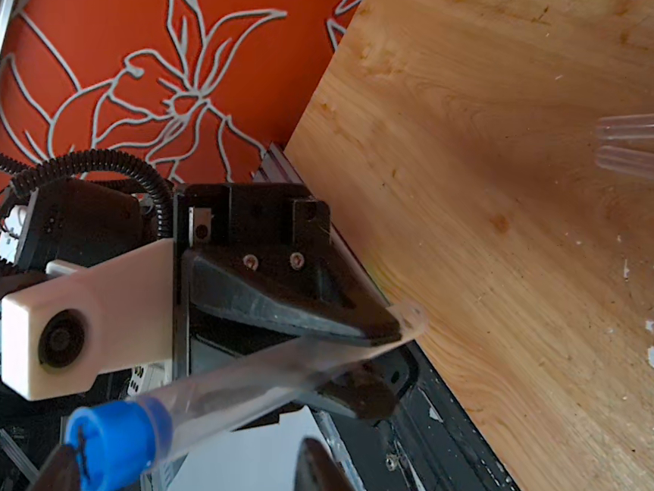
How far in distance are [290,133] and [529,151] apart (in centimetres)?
40.9

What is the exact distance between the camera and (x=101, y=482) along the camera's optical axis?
0.326ft

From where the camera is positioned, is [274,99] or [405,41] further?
[274,99]

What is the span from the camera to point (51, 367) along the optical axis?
0.159 m

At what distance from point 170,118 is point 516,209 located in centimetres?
46.0

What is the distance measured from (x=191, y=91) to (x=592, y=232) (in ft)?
1.620

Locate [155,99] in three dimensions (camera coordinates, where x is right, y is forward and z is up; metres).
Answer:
(-0.238, 0.664, 0.191)

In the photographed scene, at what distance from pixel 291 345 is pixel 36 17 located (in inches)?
23.37

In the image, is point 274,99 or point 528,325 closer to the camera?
point 528,325

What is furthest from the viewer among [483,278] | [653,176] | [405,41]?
[405,41]

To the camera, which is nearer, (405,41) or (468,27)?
(468,27)

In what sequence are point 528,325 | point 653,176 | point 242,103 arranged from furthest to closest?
point 242,103, point 528,325, point 653,176

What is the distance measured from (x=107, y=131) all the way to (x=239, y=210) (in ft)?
1.772

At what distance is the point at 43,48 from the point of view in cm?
56.7

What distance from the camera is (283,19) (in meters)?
0.675

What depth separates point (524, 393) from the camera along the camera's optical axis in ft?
1.321

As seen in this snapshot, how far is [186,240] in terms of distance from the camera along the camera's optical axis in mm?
217

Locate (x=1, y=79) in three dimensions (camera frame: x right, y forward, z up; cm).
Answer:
(-42.1, 56.5, 20.0)

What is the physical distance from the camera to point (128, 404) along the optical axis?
0.352 ft

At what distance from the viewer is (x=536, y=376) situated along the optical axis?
398 millimetres

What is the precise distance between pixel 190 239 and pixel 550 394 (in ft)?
0.901

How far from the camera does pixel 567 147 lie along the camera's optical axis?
41.2 centimetres

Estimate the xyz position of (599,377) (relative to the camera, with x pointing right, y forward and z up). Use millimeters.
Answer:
(153, 369, -69)
